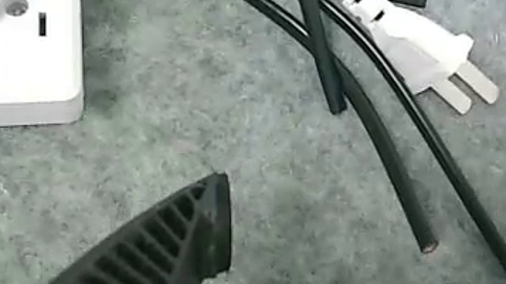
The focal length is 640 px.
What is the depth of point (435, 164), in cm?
18.1
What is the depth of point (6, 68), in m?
0.150
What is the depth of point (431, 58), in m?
0.182
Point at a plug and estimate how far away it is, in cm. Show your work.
Pixel: (417, 41)
Edge pixels: (350, 13), (498, 96)
Apparent size = sqrt((498 - 350)^2 + (96 - 13)^2) = 170 px
Physical size ≈ 5.1 cm
Distance = focal length * physical size / apparent size = 640 * 5.1 / 170 = 19.2 cm
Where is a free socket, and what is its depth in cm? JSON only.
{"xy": [14, 30], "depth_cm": 15.4}
